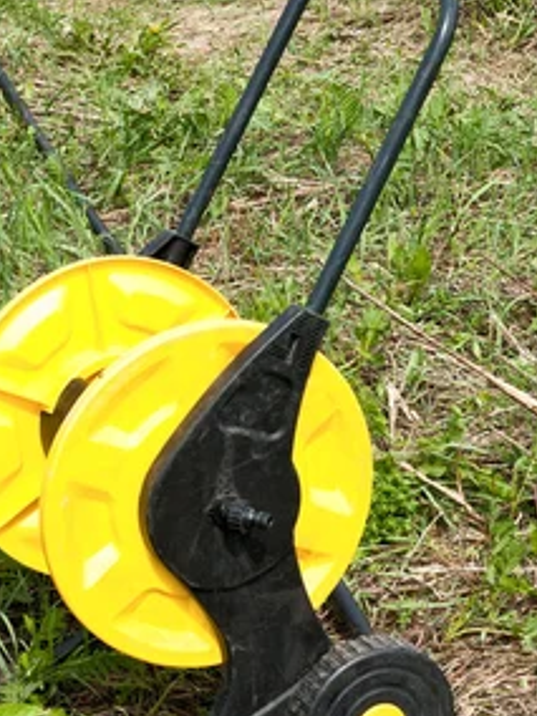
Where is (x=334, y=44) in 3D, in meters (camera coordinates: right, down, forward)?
(0.16, -0.77, 4.98)

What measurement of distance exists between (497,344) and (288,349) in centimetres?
128

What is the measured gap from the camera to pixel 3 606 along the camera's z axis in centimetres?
305

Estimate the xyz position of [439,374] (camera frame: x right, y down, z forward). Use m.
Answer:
(0.31, 0.03, 3.69)

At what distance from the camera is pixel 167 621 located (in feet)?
8.74

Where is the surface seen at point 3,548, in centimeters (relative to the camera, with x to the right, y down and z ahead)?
(-38, 27, 285)

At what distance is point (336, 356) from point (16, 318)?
3.44ft

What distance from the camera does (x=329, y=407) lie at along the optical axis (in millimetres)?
2698

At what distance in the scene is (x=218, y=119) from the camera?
4432mm

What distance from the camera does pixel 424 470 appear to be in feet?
11.2

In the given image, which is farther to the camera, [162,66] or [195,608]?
[162,66]

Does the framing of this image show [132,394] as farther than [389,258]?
No

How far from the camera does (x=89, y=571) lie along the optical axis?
2577 mm

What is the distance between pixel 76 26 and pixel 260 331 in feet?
8.24

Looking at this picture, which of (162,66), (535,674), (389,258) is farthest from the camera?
(162,66)

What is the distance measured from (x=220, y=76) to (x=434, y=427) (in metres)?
1.46

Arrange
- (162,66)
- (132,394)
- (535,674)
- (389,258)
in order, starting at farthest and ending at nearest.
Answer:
(162,66) → (389,258) → (535,674) → (132,394)

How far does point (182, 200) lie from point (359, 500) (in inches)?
61.6

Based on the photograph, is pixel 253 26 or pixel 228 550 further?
pixel 253 26

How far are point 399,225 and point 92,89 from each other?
0.95 meters

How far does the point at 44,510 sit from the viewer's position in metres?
2.54

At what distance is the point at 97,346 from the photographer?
2862mm

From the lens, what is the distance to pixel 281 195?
168 inches
